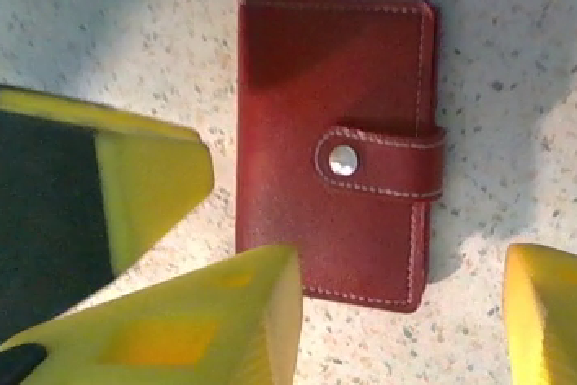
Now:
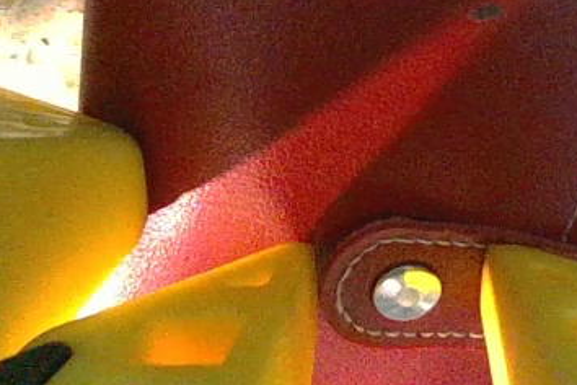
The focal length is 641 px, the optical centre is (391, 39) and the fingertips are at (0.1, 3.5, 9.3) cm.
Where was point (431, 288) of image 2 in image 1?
[352, 159]
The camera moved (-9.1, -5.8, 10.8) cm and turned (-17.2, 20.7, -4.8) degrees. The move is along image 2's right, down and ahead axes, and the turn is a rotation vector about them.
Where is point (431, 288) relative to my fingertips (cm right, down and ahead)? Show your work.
Match in image 1: (352, 159)
Lens distortion: small
Corrected for the turn = (352, 159) rotated by (17.2, -20.7, 4.8) degrees = (101, -49)
Shift in y = -49 - 288 = -337 px
Pixels from centre = -49 - 39 = -88 px
Depth = (focal length × move down - pixels from centre × move ahead) / shift = (641 × (-5.8) - (-88) × 10.8) / (-337) = (-3717.8 - (-950.4)) / (-337) = -2767.4 / (-337) = 8.2 cm
Right of the camera = (x - centre x) × depth / focal length = (431 - 391) × 8.2 / 641 = 0.5 cm
Down from the camera = (y - centre y) × depth / focal length = (288 - 39) × 8.2 / 641 = 3.2 cm
Offset = (right, down, depth) - fingertips = (0.5, 3.2, 8.2) - (0.1, 3.5, 9.3) = (0.4, -0.3, -1.1) cm
Between the fingers? yes
